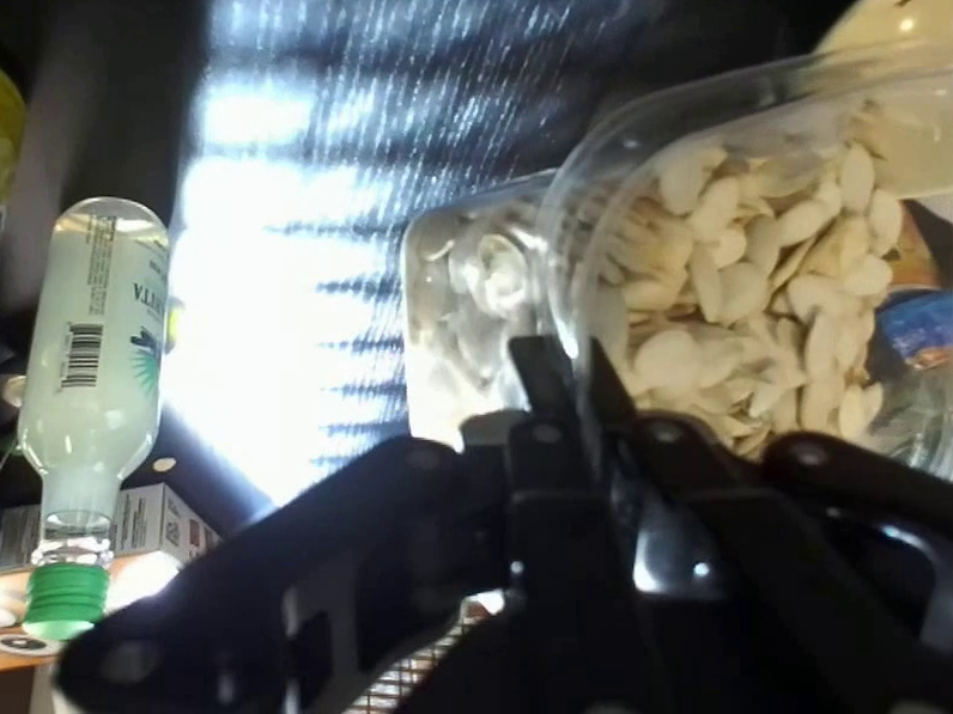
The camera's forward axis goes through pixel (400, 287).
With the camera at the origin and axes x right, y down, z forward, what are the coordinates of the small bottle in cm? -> (-11.2, 4.6, 31.3)
